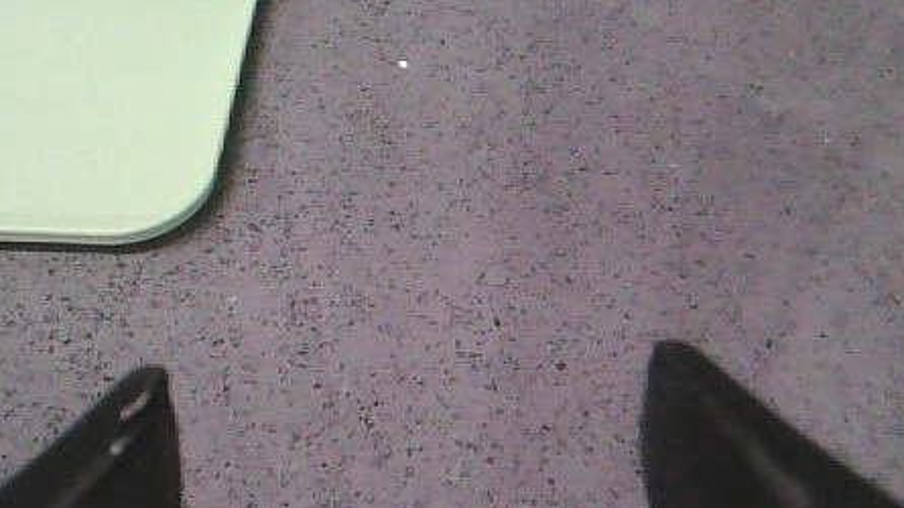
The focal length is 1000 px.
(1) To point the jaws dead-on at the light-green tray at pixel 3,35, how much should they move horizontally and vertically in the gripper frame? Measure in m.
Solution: Left 0.19 meters / down 0.04 meters
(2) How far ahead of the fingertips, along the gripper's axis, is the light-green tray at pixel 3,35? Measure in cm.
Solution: Approximately 35 centimeters
